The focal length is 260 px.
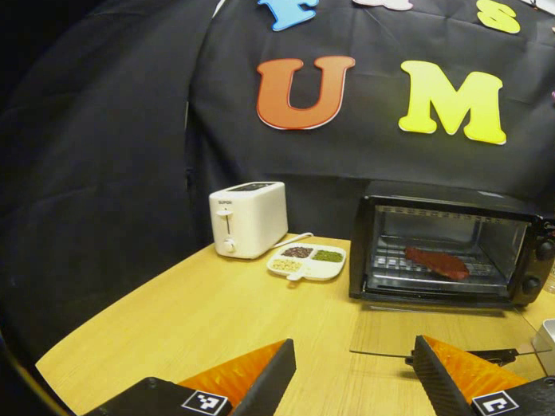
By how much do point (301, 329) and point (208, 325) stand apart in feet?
0.473

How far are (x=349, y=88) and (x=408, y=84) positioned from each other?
6.96 inches

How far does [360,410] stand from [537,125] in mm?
918

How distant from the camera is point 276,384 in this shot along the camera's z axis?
0.101 metres

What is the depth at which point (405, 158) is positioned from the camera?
0.637 meters

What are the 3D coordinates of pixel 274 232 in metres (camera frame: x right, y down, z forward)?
(-0.008, 0.067, 0.628)

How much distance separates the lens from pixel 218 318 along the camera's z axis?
1.195 feet

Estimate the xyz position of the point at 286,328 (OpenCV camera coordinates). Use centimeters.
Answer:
(0.3, 19.7, 33.5)

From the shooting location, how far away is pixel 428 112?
1.956 ft

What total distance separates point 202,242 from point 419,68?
980 mm

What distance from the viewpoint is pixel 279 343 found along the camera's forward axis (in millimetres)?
132

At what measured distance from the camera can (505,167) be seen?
505 millimetres

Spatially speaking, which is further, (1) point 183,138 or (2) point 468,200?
(1) point 183,138

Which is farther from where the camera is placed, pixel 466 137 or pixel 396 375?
pixel 466 137

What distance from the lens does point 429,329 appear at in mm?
281

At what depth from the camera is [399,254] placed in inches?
17.46

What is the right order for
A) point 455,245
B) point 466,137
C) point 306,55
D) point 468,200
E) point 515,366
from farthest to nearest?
point 306,55 > point 466,137 > point 455,245 > point 468,200 > point 515,366

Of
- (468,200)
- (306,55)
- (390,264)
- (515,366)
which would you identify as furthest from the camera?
(306,55)

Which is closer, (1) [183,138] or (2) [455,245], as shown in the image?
(2) [455,245]

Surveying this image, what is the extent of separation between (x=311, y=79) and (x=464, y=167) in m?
0.556

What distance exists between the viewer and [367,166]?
0.682 m

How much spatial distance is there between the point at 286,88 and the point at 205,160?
0.377m

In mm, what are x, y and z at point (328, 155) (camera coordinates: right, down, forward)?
(143, -177, 721)
